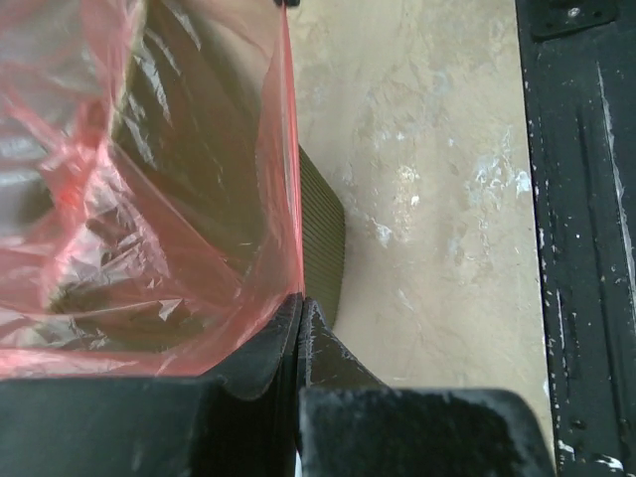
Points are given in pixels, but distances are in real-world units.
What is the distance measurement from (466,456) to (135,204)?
0.130m

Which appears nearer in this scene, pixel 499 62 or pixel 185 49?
pixel 185 49

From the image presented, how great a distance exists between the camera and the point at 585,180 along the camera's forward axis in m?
0.338

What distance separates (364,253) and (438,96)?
0.189 m

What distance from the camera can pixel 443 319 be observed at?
35.7cm

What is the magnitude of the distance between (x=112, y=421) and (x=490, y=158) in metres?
0.404

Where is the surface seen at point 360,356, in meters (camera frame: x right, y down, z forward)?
(0.035, 0.112, 0.377)

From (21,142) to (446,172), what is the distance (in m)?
0.342

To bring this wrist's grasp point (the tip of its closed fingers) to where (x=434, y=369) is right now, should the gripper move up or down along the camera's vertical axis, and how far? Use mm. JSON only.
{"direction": "down", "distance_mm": 91}

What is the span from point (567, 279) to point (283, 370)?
324 millimetres

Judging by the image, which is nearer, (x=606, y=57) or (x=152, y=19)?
(x=152, y=19)

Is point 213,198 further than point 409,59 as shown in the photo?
No

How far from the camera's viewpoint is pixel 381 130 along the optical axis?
433 millimetres

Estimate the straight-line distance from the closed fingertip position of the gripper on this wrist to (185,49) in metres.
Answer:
0.116

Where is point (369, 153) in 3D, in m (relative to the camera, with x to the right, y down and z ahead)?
(0.050, -0.098, 0.432)

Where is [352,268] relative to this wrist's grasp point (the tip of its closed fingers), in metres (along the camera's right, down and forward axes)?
(0.037, 0.004, 0.255)

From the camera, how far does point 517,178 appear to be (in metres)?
0.365

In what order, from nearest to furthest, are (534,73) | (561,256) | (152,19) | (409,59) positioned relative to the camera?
(152,19) < (561,256) < (534,73) < (409,59)

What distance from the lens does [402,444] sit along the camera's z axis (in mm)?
31

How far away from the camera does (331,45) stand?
494 millimetres

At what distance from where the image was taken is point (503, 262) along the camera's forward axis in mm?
350

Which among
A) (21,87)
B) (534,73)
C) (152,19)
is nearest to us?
(152,19)

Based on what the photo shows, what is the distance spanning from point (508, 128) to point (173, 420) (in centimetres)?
41.9

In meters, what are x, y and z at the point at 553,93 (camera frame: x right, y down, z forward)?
(0.219, -0.142, 0.368)

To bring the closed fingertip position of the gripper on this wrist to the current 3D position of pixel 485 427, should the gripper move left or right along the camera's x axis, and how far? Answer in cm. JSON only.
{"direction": "right", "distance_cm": 2.1}

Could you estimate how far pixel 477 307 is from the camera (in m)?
0.348

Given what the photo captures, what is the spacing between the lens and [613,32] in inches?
14.11
